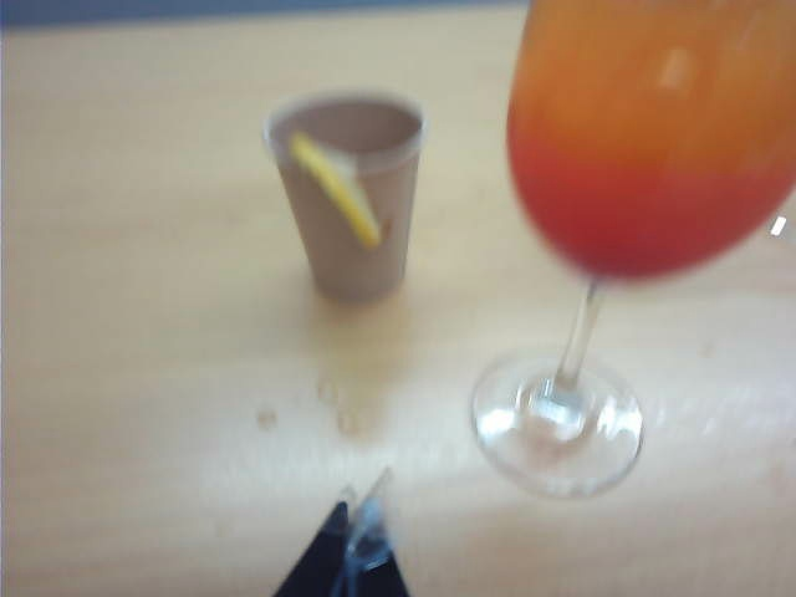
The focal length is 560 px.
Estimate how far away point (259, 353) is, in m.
0.281
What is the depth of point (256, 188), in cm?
38.8
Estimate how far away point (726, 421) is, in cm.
25.3
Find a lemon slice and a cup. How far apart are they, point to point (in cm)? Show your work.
Lemon slice: at (332, 168), depth ≈ 21.7 cm
Cup: at (377, 127), depth ≈ 29.4 cm
Offset across the image ≈ 4.1 cm
Depth offset = 29.4 - 21.7 = 7.7 cm
Total distance = √(offset across the image² + depth offset²) = √(4.1² + 7.7²) = 8.7 cm
